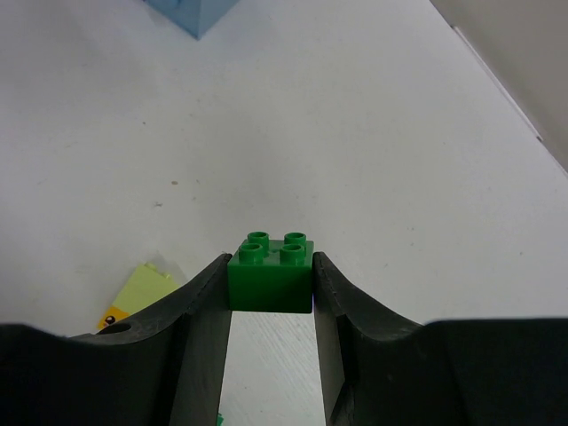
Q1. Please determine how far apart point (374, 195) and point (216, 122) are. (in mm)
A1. 196 millimeters

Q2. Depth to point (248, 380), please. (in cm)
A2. 31.3 centimeters

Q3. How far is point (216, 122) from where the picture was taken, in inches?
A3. 14.8 inches

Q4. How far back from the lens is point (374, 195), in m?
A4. 0.409 meters

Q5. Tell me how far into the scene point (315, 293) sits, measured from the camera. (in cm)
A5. 12.4 centimeters

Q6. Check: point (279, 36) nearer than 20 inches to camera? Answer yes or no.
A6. Yes

